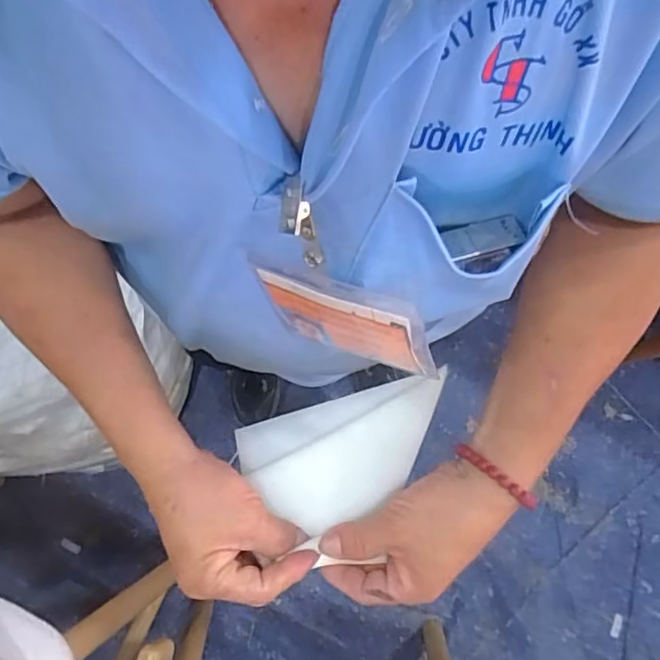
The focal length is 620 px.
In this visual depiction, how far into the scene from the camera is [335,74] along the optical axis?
214mm

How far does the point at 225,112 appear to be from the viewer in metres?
0.22

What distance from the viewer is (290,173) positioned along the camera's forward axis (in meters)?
0.26

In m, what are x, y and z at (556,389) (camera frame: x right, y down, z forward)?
(0.142, 0.037, 0.385)

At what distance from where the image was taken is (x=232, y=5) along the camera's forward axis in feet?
0.66

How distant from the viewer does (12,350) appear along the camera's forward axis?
84.7 centimetres

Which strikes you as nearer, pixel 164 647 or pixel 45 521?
pixel 164 647

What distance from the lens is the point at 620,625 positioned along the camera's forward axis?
4.224 ft

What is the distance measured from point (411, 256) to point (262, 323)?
12.0 centimetres

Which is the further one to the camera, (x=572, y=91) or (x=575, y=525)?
(x=575, y=525)

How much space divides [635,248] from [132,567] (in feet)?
4.19

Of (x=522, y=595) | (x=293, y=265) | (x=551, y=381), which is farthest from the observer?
(x=522, y=595)

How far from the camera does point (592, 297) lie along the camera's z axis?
375 millimetres

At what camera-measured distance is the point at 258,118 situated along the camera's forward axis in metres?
0.23

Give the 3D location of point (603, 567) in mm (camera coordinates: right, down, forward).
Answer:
(574, 497, 1290)

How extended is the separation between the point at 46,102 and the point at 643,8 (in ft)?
0.70

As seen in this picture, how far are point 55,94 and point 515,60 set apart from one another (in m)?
0.17

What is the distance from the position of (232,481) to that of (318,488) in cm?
6.9

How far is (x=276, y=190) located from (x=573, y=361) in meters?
0.23

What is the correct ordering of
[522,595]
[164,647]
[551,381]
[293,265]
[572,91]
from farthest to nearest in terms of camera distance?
1. [522,595]
2. [164,647]
3. [551,381]
4. [293,265]
5. [572,91]

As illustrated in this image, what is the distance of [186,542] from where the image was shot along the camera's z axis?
368mm

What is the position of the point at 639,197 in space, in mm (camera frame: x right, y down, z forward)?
(164, -70, 325)

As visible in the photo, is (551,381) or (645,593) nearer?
(551,381)
